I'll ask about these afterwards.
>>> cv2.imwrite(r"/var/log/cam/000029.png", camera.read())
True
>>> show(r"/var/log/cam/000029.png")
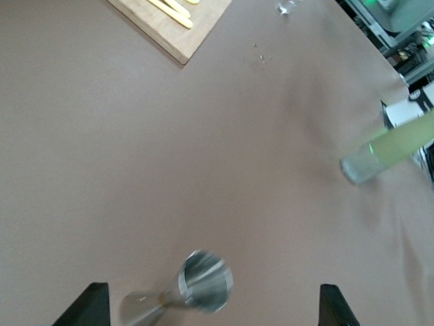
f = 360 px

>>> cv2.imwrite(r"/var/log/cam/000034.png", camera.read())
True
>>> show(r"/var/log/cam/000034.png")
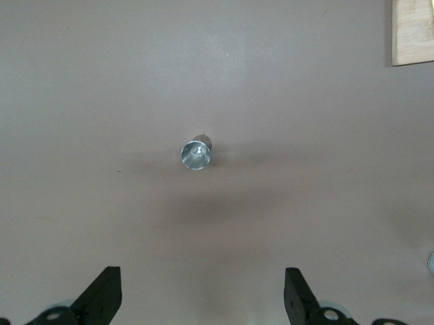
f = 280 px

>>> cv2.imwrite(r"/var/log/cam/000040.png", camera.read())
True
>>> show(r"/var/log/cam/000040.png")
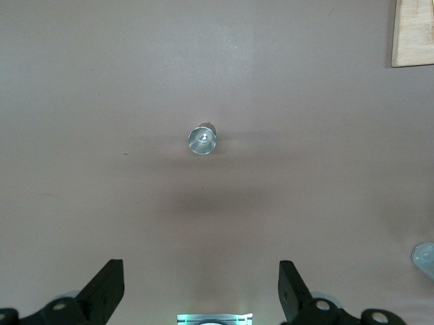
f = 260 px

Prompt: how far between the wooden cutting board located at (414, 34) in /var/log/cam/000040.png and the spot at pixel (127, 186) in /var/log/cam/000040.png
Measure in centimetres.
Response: 65.7 cm

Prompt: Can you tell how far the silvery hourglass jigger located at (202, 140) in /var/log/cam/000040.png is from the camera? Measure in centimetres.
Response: 46.4 cm

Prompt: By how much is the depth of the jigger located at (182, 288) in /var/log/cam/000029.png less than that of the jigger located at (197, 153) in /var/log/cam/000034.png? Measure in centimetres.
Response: 17.6 cm

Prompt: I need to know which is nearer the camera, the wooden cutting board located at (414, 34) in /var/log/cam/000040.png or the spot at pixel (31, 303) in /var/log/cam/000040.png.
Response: the wooden cutting board located at (414, 34) in /var/log/cam/000040.png

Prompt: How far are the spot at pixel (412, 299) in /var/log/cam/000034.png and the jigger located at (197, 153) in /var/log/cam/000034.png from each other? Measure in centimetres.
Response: 62.7 cm

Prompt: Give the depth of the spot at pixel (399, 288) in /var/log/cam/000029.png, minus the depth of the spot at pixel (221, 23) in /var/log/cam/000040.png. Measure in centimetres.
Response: 19.0 cm

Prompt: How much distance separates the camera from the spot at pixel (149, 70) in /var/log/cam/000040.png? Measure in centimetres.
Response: 52.9 cm

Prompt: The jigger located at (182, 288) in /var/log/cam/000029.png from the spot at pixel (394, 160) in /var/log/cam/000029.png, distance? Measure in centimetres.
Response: 60.5 cm

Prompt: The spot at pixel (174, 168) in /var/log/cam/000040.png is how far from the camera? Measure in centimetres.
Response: 57.9 cm

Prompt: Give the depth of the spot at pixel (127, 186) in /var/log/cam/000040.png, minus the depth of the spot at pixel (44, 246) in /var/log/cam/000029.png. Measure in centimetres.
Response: 25.5 cm

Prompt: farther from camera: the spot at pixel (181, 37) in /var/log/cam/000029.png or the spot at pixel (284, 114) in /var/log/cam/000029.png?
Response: the spot at pixel (284, 114) in /var/log/cam/000029.png

